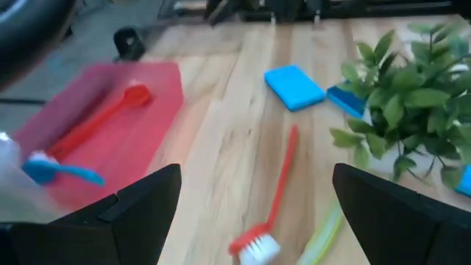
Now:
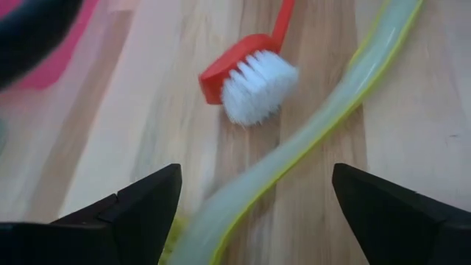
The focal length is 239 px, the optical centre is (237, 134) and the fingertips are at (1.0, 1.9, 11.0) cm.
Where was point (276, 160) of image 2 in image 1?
out of view
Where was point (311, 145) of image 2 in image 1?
out of view
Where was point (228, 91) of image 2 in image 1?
[244, 256]
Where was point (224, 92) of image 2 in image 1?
[241, 255]
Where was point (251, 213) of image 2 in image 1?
out of view
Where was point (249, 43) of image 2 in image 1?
[257, 230]
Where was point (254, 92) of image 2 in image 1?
[258, 260]
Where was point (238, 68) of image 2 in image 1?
[250, 244]
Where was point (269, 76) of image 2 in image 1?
[266, 253]
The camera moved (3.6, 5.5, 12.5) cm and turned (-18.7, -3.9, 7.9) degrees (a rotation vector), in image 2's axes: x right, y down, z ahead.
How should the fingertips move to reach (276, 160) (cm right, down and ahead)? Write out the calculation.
Same point in image 1: out of view, so can't triangulate
Depth ≈ 12.1 cm
Right of the camera = (x − centre x) × depth / focal length = (276 − 237) × 12.1 / 239 = 2.0 cm
Down from the camera = (y − centre y) × depth / focal length = (160 − 134) × 12.1 / 239 = 1.3 cm
From the fingertips = (right, down, depth) − fingertips = (2.0, 1.3, 12.1) − (1.0, 1.9, 11.0) = (1.0, -0.6, 1.1) cm
If I closed now, would that point be between the fingertips? maybe
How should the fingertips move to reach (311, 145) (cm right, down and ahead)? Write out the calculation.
Same point in image 1: out of view, so can't triangulate
Depth ≈ 12.1 cm
Right of the camera = (x − centre x) × depth / focal length = (311 − 237) × 12.1 / 239 = 3.7 cm
Down from the camera = (y − centre y) × depth / focal length = (145 − 134) × 12.1 / 239 = 0.6 cm
From the fingertips = (right, down, depth) − fingertips = (3.7, 0.6, 12.1) − (1.0, 1.9, 11.0) = (2.7, -1.3, 1.1) cm
If I closed now, would that point be between the fingertips? no
